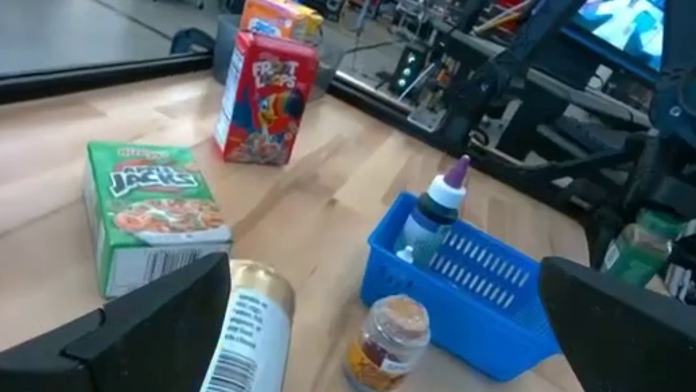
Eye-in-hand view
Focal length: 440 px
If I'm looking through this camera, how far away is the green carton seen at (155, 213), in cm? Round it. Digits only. 31
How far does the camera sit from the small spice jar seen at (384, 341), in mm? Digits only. 290
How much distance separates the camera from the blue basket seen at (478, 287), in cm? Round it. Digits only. 46
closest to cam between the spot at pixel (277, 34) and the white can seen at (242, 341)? white can seen at (242, 341)
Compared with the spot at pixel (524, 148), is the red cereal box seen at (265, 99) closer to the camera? Yes.
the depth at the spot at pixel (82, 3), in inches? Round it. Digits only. 123
